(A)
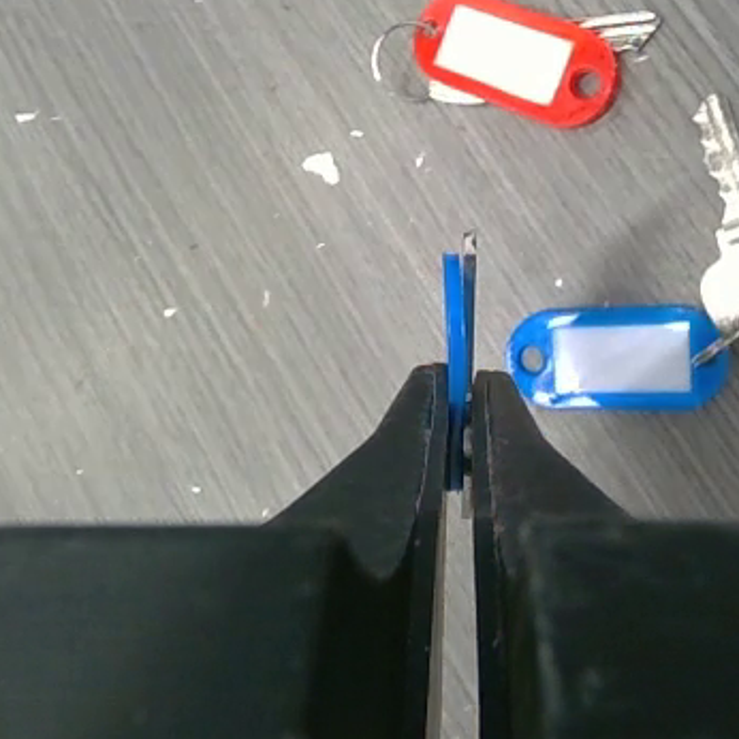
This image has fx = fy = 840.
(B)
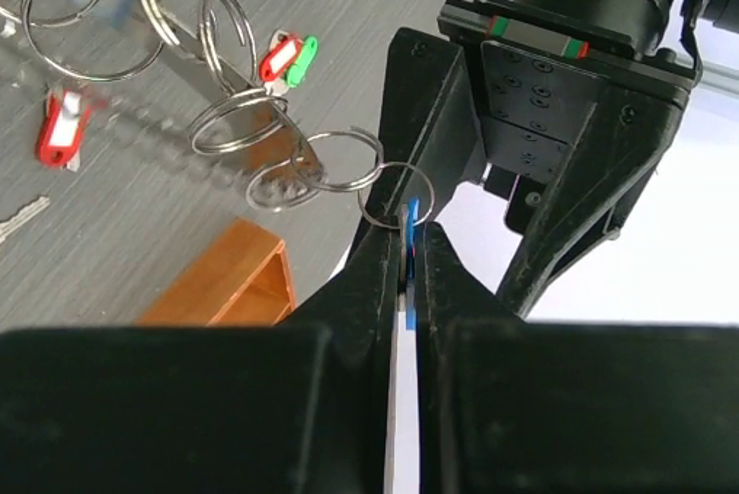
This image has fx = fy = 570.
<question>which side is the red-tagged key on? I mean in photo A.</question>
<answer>right</answer>
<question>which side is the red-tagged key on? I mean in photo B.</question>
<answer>left</answer>
